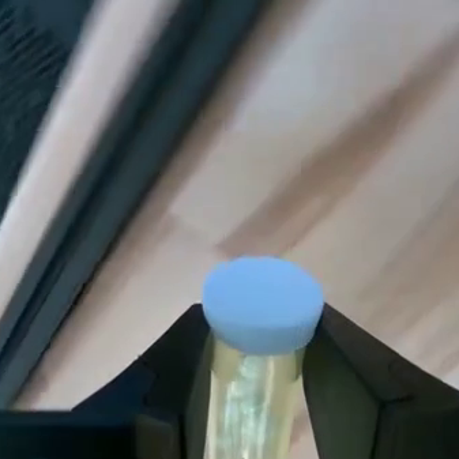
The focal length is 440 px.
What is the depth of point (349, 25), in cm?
12.2
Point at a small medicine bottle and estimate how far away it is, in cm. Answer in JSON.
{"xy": [247, 401], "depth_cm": 9.9}
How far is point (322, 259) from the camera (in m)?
0.151
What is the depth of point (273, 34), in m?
0.130
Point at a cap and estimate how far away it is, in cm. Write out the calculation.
Location: (263, 303)
Endpoints: (202, 305), (322, 305)
Size in pixels = 322 − 202 = 120 px
Actual size ≈ 2.5 cm
Depth = focal length × actual size ÷ size in pixels = 440 × 2.5 ÷ 120 = 9.2 cm
